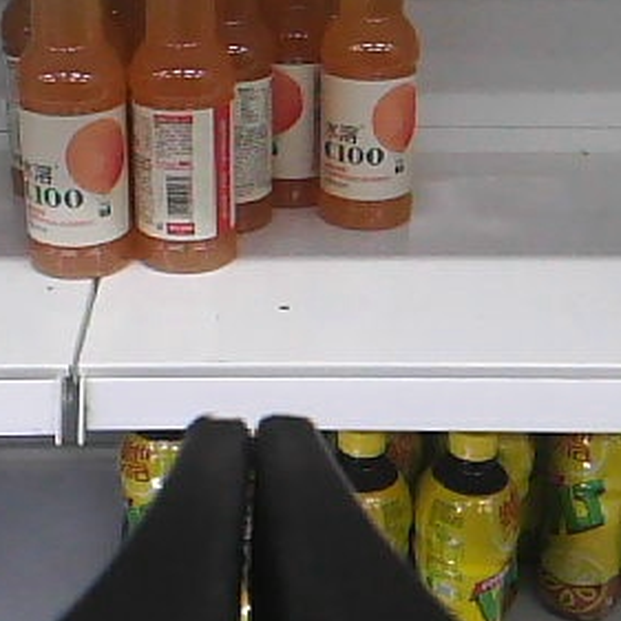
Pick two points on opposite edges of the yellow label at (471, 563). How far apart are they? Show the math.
Actual size ≈ 5.8 cm
Endpoints: (416, 556), (508, 568)
Size in the image = √((508 - 416)² + (568 - 556)²) = 93 px
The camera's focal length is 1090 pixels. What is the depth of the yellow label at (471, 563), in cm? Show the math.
Depth = focal length × actual size / size in the image = 1090 × 5.8 / 93 = 68.0 cm
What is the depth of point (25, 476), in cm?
97.7
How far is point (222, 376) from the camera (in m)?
0.574
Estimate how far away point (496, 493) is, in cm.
69.0
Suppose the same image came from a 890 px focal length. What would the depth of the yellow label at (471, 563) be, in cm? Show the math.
Depth = focal length × actual size / size in the image = 890 × 5.8 / 93 = 55.5 cm
